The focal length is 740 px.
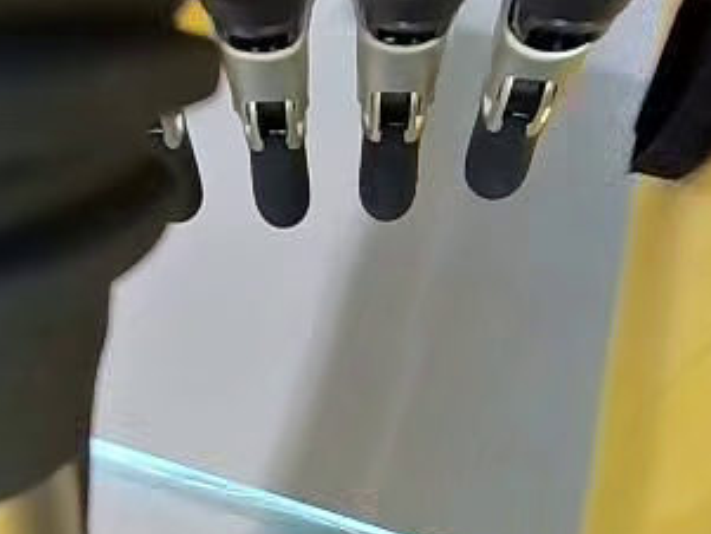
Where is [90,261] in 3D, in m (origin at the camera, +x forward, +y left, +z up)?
(0.062, 0.022, 0.000)

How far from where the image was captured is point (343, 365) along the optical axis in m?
0.723

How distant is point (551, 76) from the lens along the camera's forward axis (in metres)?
0.145

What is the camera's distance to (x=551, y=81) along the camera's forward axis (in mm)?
146

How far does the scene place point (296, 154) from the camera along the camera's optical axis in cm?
17.7

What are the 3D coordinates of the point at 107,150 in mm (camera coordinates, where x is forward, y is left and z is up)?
(61, 20, 9)

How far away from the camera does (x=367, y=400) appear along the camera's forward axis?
2.337 ft

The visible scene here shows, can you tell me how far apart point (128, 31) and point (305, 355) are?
2.209 feet

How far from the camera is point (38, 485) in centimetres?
6.9

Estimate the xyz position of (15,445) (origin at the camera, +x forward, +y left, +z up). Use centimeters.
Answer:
(6.5, 3.1, -1.6)

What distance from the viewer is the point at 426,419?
0.710m

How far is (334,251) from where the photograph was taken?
764 millimetres

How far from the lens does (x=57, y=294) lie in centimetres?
6.1

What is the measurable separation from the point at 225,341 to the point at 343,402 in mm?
130
